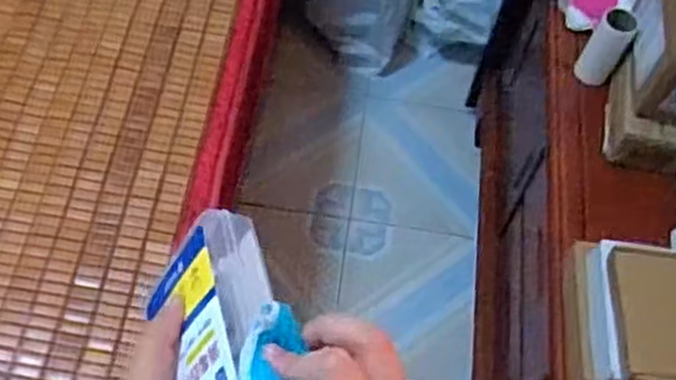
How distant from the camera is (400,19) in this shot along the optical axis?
5.881 feet

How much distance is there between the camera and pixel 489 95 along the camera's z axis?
5.364ft

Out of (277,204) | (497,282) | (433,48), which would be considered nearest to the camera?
(497,282)

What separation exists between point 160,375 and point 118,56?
2.676ft

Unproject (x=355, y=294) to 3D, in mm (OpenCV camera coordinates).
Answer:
(33, 198, 1581)

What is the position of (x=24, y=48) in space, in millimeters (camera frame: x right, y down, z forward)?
(-434, -195, 1128)

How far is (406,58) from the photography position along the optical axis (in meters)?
1.86

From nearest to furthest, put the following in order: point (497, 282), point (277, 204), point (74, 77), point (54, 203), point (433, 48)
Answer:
point (54, 203) < point (74, 77) < point (497, 282) < point (277, 204) < point (433, 48)

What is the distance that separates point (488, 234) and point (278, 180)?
0.44m

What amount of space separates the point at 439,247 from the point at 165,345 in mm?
1217

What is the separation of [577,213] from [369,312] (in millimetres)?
635

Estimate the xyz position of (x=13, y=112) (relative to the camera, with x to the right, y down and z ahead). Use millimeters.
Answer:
(-423, -100, 1064)

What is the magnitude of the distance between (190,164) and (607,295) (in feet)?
1.69

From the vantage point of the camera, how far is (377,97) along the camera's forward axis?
1799 mm

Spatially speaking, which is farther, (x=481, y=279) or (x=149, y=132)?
(x=481, y=279)

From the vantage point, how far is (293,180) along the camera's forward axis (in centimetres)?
166.6

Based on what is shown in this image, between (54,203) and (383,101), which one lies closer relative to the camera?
(54,203)

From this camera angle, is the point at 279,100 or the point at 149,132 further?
the point at 279,100

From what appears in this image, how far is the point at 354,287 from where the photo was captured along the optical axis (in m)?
1.59

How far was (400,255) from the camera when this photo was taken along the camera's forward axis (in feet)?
5.25

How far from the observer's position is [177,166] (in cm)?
104.1

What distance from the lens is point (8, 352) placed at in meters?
0.90

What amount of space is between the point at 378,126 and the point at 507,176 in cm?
38.8
